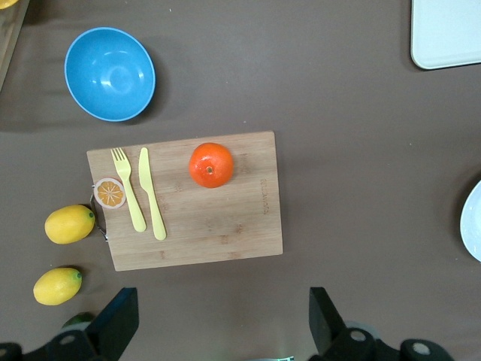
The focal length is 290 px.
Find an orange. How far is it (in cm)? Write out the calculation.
Position in the image: (211, 165)
Endpoints: (189, 165), (233, 165)
Size in pixels = 233 - 189 = 44 px
Real size: about 7.1 cm
Distance from the camera = focal length * real size / size in pixels = 290 * 7.1 / 44 = 46.8 cm
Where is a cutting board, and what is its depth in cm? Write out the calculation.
Position in the image: (228, 222)
Endpoints: (103, 210), (278, 192)
Size in pixels = sqrt((278 - 103)^2 + (210 - 192)^2) = 176 px
Real size: about 32.2 cm
Distance from the camera = focal length * real size / size in pixels = 290 * 32.2 / 176 = 53.1 cm
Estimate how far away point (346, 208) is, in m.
0.56
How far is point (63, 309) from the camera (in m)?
0.60
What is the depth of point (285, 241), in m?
0.57
